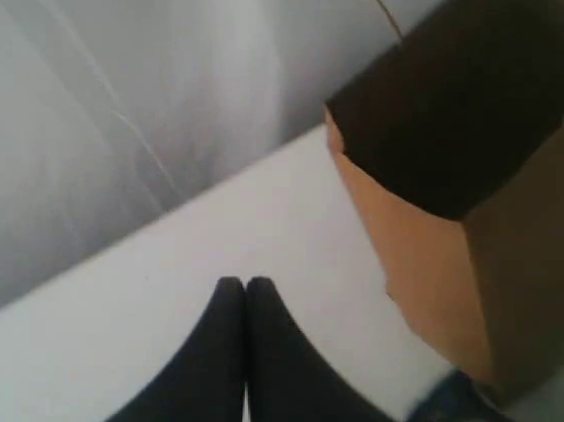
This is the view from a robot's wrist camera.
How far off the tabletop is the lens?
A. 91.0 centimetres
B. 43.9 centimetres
B
